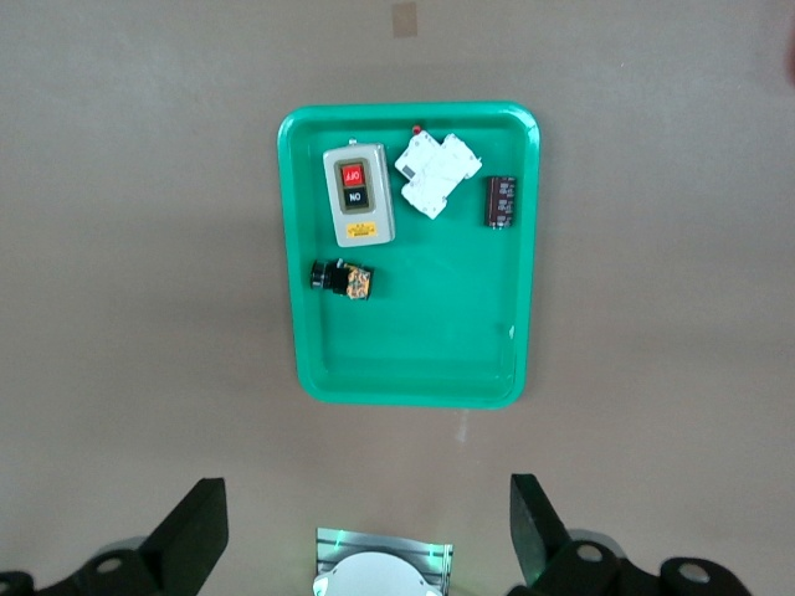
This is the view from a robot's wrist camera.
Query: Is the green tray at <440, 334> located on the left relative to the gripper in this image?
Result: nope
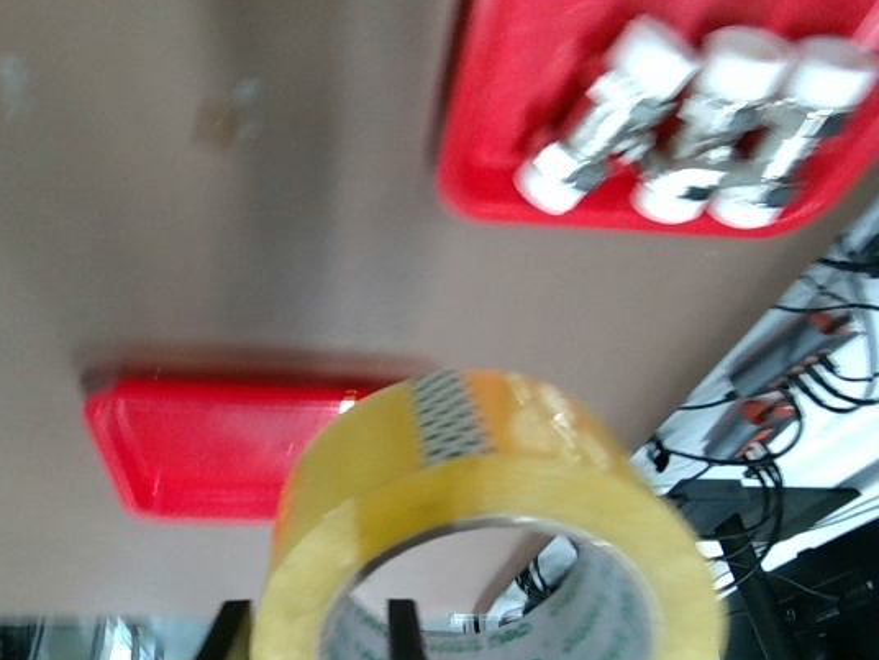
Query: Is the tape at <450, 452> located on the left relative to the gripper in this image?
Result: nope
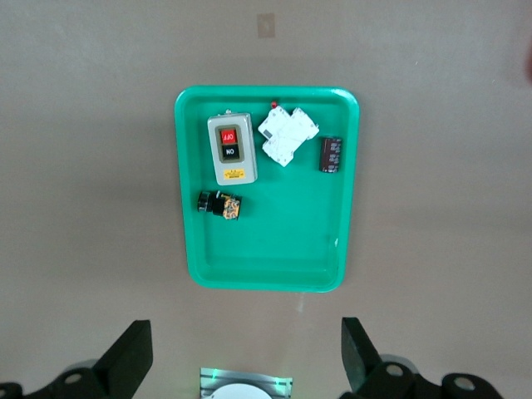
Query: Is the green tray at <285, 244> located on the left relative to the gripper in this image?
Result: nope
